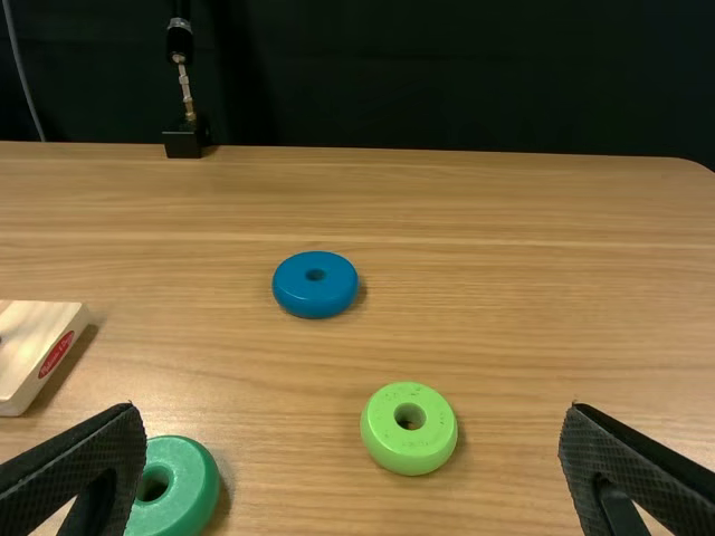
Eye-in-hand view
Operator: What's the depth of the surface at 130,290 in this frame?
Robot: 35.2cm.
Operator: The surface at 573,64 to the surface at 356,107, how far?
Robot: 33.7cm.
Operator: From the camera's viewpoint, is the surface at 365,208 closer in than the surface at 356,107?
Robot: Yes.
Operator: How far do you reckon the surface at 582,518 is from the surface at 130,290?
Robot: 35.1cm.
Operator: When you look at this photo, can you tell me which of the two, the surface at 34,353 or the surface at 648,34, is positioned farther away from the camera that took it?
Robot: The surface at 648,34.
Operator: Say whether the surface at 573,64 is located less than 130cm from the camera that shot this.
Robot: Yes.
Operator: How far is the surface at 582,518 from me, looking through this camera?
Robot: 8.6cm.
